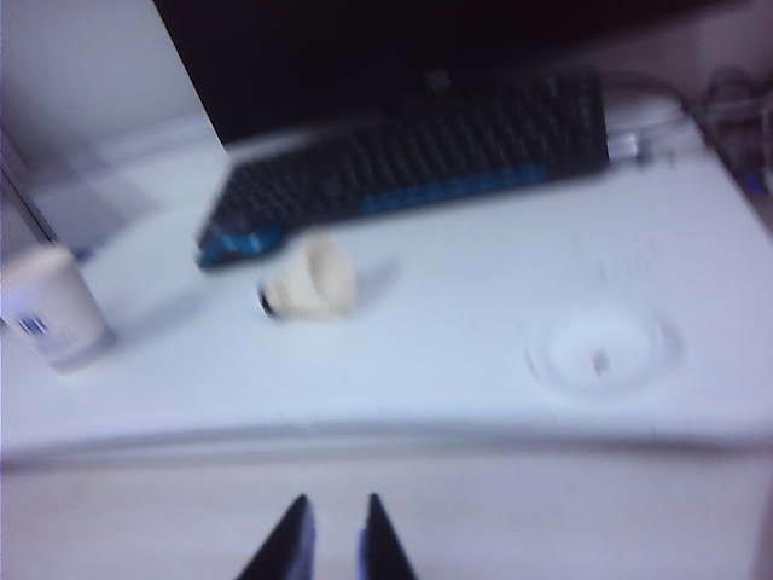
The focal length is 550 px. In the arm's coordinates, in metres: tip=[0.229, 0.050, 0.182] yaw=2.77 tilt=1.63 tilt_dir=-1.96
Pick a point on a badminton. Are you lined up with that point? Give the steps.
Badminton: pixel (311, 282)
Spot straight below the gripper: below the image
Error right in the image ≈ -0.086 m
Error up in the image ≈ 0.289 m
Image right, in the arm's axes = (cos(yaw), sin(yaw)) = (cos(2.77), sin(2.77)) = (-0.932, 0.363)
Image up, in the arm's axes = (-sin(yaw), cos(yaw)) = (-0.363, -0.932)
Move = error right * image right + error up * image up = -0.086 * (-0.932, 0.363) + 0.289 * (-0.363, -0.932) = (-0.025, -0.301) m
New position = tip + move = (0.229, 0.050) + (-0.025, -0.301) = (0.204, -0.251) m
Length of the move = sqrt((-0.025)^2 + (-0.301)^2) = 0.302 m
Lined up (within 0.02 m)? 0.302 >= 0.02, so no
